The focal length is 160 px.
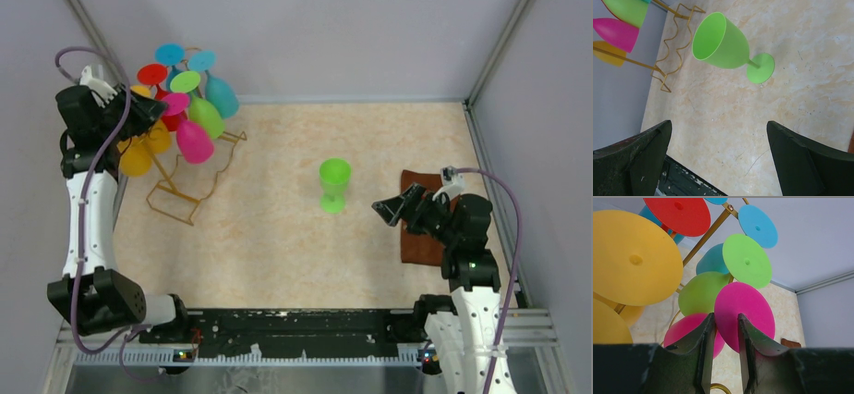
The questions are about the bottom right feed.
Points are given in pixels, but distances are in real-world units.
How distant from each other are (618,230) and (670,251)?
38 mm

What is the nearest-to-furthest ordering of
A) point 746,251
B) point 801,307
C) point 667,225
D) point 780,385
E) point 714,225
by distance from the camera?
point 780,385, point 667,225, point 746,251, point 714,225, point 801,307

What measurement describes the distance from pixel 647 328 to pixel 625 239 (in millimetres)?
351

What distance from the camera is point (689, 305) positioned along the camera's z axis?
26.3 centimetres

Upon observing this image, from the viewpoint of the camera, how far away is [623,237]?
4.53 inches

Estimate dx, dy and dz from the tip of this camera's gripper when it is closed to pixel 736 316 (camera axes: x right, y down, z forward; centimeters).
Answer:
(1.0, 0.0, 0.2)

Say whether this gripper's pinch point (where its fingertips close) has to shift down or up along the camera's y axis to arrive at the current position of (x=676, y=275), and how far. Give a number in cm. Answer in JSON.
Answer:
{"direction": "up", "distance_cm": 3.6}

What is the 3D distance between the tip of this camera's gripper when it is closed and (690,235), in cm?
8.5

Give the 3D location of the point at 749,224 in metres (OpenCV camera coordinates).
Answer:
(0.034, -0.103, 0.227)

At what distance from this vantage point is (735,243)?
0.629ft

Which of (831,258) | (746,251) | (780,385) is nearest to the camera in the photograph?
(780,385)

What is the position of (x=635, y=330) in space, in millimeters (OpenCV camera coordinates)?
(-226, 85, 397)

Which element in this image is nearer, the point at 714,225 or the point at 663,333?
the point at 714,225

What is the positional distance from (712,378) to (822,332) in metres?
0.722

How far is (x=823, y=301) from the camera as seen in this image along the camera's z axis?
3.040 ft

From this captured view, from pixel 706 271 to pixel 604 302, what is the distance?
0.222 metres

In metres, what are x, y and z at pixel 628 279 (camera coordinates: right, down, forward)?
(-0.067, -0.012, 0.110)

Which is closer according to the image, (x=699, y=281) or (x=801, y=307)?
(x=699, y=281)

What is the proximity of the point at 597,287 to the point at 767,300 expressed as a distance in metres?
0.753

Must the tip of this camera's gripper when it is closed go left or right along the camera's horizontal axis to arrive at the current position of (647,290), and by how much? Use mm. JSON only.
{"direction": "left", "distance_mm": 58}

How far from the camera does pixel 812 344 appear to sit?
92.7 cm

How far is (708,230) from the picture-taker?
0.847 ft

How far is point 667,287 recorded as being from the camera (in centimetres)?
12.6

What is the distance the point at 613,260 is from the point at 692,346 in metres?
0.084

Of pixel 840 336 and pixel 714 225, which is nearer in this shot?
pixel 714 225

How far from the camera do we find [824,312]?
0.911m

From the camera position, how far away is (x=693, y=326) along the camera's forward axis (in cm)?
20.5
